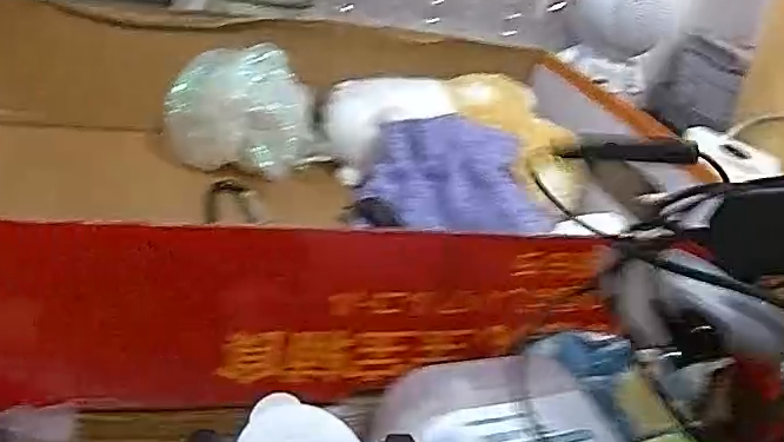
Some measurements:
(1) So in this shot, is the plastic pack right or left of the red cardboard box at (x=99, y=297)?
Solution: right
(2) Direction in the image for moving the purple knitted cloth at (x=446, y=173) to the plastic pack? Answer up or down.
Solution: down
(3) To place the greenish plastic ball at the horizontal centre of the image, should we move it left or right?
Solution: right
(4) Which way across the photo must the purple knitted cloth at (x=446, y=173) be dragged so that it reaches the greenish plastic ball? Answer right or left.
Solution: left
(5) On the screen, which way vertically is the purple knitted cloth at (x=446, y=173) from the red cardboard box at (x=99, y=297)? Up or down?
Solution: up
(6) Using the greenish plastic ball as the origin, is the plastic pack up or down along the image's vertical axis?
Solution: down
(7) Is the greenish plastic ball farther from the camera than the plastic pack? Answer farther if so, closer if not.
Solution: farther
